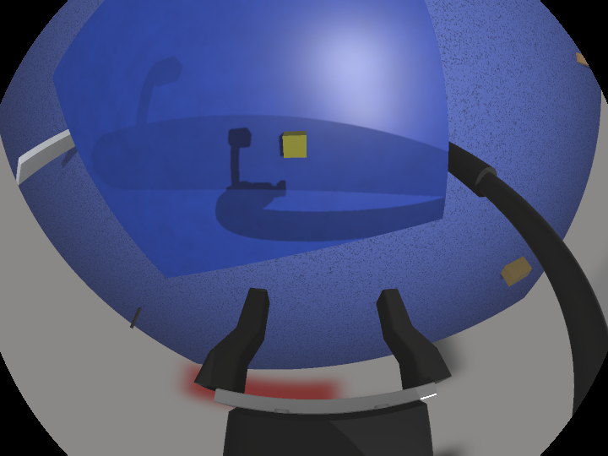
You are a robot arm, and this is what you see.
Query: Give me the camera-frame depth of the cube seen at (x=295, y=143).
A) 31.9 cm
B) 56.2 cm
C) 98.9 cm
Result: A
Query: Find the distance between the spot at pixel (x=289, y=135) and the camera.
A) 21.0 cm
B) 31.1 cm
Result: B
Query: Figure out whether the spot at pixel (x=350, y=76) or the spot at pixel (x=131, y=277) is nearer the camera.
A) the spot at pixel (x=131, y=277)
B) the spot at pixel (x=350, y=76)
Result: B
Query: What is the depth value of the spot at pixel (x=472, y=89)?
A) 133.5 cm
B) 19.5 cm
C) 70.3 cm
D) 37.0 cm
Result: C
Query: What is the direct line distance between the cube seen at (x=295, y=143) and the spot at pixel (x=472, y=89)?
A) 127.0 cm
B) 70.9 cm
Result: A
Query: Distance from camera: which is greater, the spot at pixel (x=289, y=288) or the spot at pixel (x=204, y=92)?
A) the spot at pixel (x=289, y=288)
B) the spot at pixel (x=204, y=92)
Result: A
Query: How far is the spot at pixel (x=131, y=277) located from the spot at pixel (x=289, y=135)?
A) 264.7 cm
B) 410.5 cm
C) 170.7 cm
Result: A
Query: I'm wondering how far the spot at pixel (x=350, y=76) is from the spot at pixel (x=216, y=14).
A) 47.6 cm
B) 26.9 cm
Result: B
